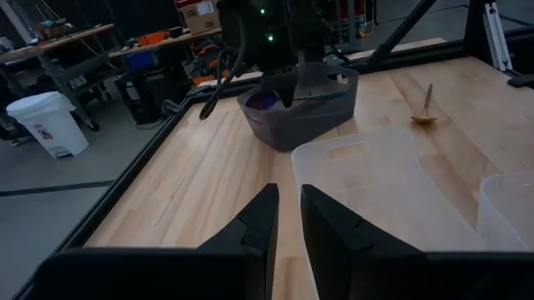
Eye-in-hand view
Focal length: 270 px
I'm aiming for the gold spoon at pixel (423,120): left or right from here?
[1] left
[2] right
2
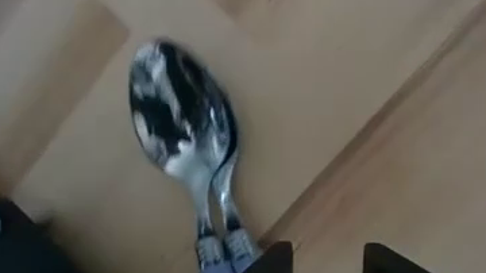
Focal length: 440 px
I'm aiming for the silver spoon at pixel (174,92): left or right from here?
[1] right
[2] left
2
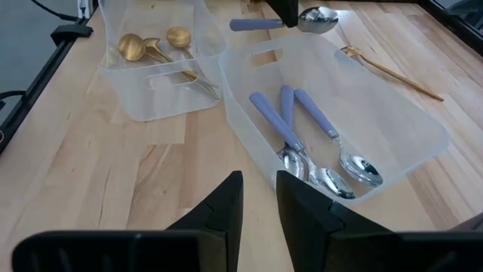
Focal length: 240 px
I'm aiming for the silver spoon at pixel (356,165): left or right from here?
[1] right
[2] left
1
